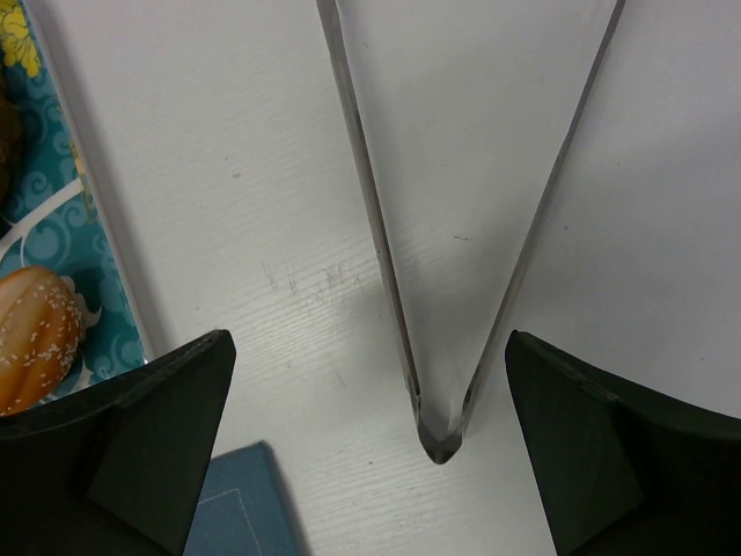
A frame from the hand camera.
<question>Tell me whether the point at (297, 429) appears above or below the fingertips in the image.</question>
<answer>In the image, the point at (297, 429) is below the fingertips.</answer>
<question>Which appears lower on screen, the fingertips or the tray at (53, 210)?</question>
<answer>In the frame, the fingertips appear lower than the tray at (53, 210).</answer>
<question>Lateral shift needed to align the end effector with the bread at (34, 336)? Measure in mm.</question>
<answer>Probably 159 mm left.</answer>
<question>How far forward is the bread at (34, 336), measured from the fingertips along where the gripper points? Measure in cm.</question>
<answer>Roughly 3.7 cm ahead of the tips.</answer>
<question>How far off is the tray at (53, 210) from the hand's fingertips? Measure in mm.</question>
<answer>Something like 215 mm.</answer>
